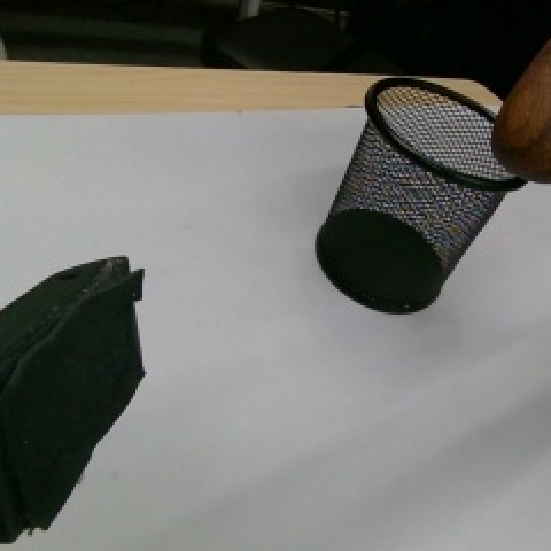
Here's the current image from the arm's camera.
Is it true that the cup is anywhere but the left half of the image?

Yes.

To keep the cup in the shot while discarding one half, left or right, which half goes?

Left.

